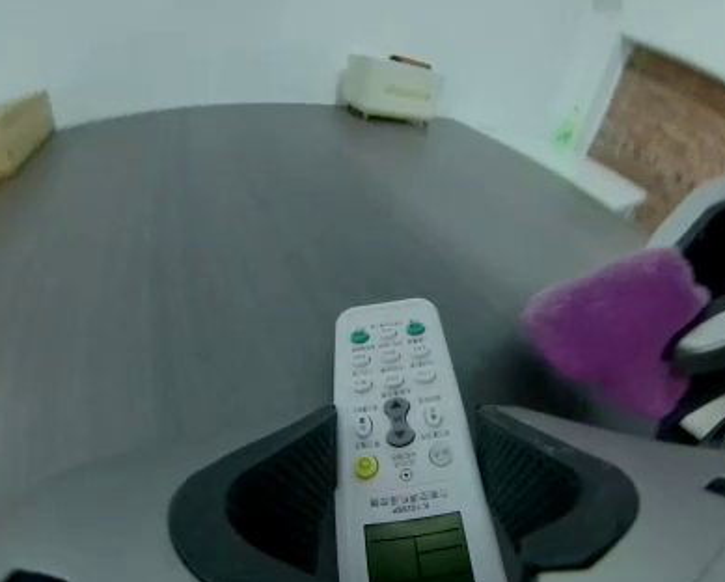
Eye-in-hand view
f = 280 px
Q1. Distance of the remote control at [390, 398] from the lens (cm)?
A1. approx. 9.7 centimetres

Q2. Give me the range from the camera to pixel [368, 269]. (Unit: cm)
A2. approx. 19.1 centimetres

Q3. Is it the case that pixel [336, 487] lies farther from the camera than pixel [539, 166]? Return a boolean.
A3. false

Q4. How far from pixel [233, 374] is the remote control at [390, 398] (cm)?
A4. approx. 7.2 centimetres

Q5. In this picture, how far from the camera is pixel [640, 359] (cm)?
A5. approx. 8.4 centimetres

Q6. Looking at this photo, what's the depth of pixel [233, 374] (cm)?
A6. approx. 12.2 centimetres

